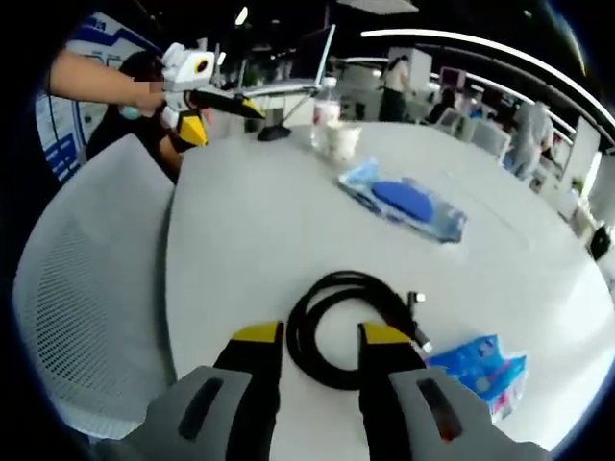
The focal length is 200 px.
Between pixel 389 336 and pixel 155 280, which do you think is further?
pixel 155 280

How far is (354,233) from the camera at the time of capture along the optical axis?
10.04 inches

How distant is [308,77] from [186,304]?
29.52 inches

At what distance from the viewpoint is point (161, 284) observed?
20.1cm

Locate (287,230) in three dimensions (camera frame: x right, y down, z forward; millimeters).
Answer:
(-37, -4, 254)

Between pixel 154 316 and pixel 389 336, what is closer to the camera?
pixel 389 336

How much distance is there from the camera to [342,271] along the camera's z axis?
20.0 cm

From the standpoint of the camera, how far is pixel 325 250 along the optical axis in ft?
0.766

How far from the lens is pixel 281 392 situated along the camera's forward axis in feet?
0.402

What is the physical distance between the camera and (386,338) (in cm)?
8.3

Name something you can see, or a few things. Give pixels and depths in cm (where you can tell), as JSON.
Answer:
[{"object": "glossy coiled black cable", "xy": [348, 325]}, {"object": "pouch", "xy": [405, 202], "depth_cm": 29.3}, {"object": "smooth white desk", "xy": [259, 221], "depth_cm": 26.7}, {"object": "packet", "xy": [483, 367]}]

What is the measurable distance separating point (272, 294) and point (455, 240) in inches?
9.18

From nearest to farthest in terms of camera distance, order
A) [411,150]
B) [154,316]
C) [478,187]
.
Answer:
[154,316] < [478,187] < [411,150]

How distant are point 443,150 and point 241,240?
2.326ft

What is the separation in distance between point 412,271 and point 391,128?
71.6 cm

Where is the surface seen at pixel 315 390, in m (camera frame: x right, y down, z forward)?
(-0.001, 0.122, 0.125)

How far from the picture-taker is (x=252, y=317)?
0.170 metres

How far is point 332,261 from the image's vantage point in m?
0.221
